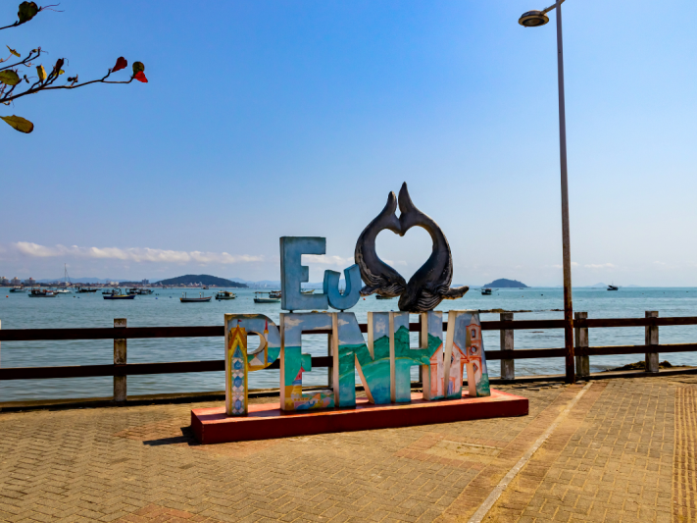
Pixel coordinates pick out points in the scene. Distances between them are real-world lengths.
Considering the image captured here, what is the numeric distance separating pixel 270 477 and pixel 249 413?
7.22ft

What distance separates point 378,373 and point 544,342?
2716 cm

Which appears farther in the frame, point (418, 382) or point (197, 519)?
point (418, 382)

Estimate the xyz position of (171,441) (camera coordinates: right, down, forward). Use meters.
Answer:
(-2.30, 2.32, 6.97)

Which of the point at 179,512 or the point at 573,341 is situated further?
the point at 573,341

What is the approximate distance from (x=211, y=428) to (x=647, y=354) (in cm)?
1033

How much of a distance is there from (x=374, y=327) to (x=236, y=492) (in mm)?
3818

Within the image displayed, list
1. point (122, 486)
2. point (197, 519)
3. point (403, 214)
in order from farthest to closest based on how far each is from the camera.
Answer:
point (403, 214) → point (122, 486) → point (197, 519)

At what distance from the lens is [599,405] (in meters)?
9.17

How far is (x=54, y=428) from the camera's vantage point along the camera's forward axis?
7520 millimetres

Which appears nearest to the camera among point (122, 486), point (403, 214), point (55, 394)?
point (122, 486)

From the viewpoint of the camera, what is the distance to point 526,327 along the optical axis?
1172 centimetres

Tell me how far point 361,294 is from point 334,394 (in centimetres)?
159

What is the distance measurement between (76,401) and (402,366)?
547cm

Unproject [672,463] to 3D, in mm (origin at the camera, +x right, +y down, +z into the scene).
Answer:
(3590, 2243, 6015)

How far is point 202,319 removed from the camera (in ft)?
210

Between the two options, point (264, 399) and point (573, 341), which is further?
point (573, 341)

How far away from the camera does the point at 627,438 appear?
7082 millimetres

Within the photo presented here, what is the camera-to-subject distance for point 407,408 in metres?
8.04

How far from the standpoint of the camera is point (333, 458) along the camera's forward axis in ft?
20.5

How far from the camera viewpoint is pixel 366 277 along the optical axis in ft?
29.0

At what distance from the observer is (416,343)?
1089 inches

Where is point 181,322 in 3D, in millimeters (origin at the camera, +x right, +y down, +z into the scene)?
(-17771, 6494, 57448)
